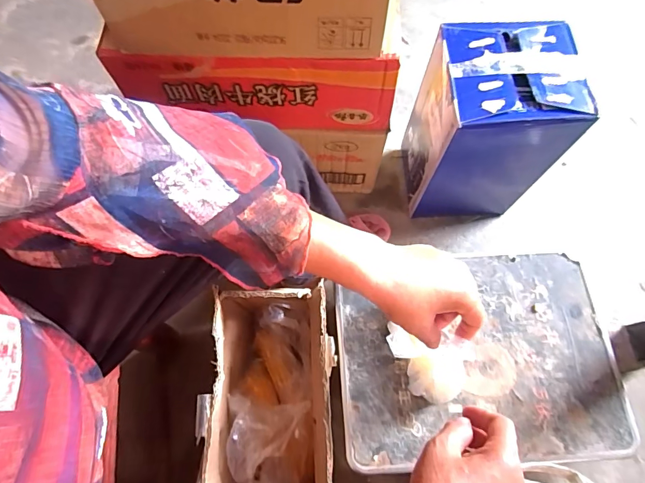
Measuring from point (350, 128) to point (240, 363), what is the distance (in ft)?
1.320

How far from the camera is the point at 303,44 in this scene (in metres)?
0.482

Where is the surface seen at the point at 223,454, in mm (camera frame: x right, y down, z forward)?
(-129, 278, 523)

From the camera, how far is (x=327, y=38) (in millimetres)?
474

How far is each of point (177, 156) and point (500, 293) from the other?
0.555 meters

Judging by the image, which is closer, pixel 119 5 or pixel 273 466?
pixel 119 5

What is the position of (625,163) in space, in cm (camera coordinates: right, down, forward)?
(61.8, -15.9, 82.0)

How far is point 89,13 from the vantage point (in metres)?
1.050

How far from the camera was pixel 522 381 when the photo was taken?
59.8cm

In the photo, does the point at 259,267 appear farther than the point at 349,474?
No

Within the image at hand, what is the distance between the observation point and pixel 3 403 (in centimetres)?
19.8

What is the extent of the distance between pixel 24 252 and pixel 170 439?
493 mm

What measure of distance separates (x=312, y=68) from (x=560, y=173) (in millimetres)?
594

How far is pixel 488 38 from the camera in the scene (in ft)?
1.812

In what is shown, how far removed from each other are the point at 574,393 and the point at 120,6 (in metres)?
0.778

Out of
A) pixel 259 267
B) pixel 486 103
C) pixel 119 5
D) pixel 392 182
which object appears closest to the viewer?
pixel 259 267

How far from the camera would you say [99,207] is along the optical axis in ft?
0.813

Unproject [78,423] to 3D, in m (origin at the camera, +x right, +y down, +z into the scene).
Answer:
(-0.152, 0.113, 0.249)

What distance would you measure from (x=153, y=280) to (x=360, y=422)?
0.390 metres

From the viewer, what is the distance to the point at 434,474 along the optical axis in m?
0.266

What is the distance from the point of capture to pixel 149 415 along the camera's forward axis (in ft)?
2.163

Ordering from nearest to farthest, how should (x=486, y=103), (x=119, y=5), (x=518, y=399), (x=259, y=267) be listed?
(x=259, y=267), (x=119, y=5), (x=486, y=103), (x=518, y=399)

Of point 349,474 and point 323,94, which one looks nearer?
point 323,94
